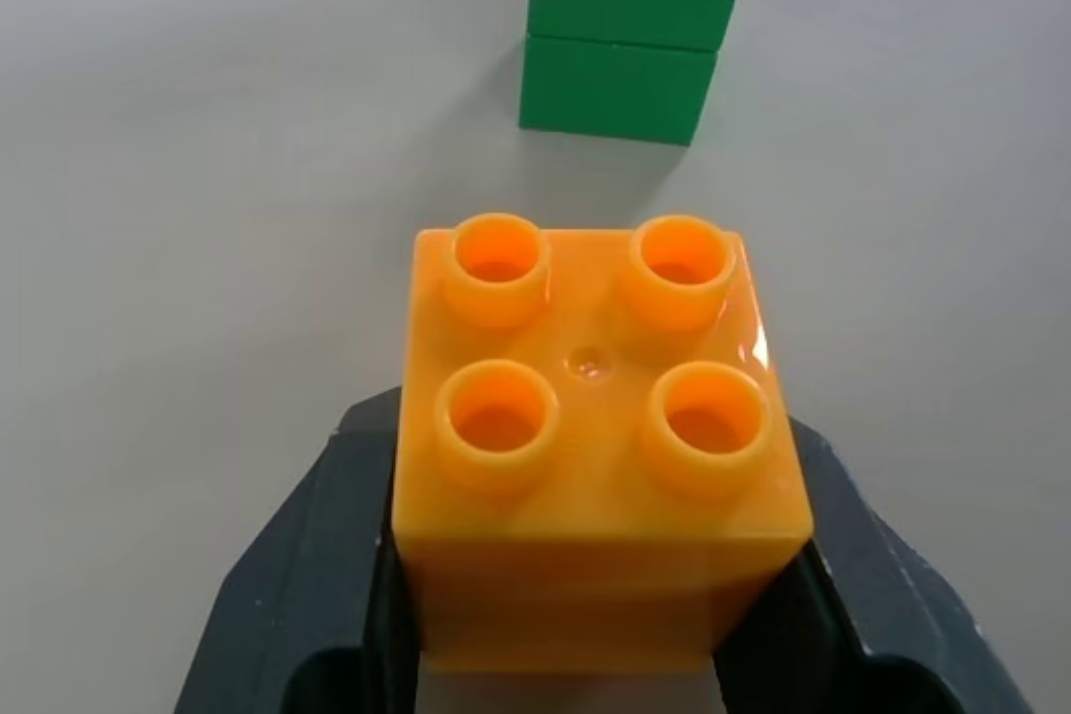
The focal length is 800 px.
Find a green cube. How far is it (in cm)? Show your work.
Location: (583, 86)
Edge pixels: (524, 81), (704, 99)
Size in pixels = sqrt((704 - 524)^2 + (99 - 81)^2) = 181 px
True size: about 2.9 cm
Distance from the camera = focal length * true size / size in pixels = 800 * 2.9 / 181 = 12.8 cm
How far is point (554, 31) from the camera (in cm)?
12.2
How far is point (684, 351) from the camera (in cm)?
7.4
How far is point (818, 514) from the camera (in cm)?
6.8
